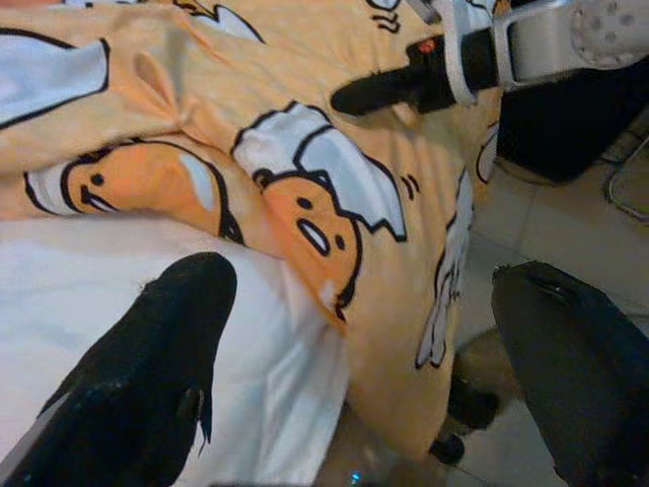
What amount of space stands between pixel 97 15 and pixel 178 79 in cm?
11.8

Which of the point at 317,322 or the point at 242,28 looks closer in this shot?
the point at 317,322

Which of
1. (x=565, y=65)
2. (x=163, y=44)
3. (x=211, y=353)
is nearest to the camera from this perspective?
(x=211, y=353)

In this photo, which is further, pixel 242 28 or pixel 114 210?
pixel 242 28

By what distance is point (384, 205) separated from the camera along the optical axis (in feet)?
1.107

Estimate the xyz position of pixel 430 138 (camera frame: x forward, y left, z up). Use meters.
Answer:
(0.414, -0.100, 0.107)

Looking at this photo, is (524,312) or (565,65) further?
(565,65)

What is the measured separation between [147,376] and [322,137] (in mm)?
299

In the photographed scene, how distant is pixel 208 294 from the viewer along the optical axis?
85 millimetres

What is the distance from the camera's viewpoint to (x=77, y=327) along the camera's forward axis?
27.6cm

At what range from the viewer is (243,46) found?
1.327ft

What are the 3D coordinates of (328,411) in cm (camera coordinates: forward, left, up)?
(34.8, 0.3, -14.1)

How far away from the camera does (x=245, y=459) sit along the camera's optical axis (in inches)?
11.31

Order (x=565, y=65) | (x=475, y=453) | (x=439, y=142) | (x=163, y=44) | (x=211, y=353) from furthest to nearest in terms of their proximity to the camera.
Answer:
(x=475, y=453) → (x=439, y=142) → (x=163, y=44) → (x=565, y=65) → (x=211, y=353)

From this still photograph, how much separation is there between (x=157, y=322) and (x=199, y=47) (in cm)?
37.7

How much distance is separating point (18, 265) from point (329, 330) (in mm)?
234

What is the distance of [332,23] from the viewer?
45.4 centimetres

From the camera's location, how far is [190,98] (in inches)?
12.63

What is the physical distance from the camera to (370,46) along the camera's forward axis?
0.446 m

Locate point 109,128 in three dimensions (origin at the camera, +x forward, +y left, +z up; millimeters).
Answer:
(298, 162, 85)

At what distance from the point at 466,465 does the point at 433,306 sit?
556 mm

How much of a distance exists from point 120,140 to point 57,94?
5.9cm

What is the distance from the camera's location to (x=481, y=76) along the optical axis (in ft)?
1.013
